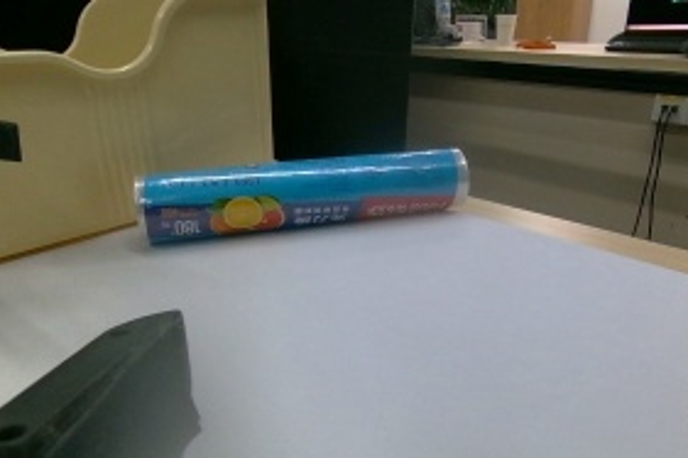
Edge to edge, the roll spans 2.4 inches.
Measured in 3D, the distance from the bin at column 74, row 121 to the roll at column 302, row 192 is 7.4 inches.
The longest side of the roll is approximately 11.4 inches.
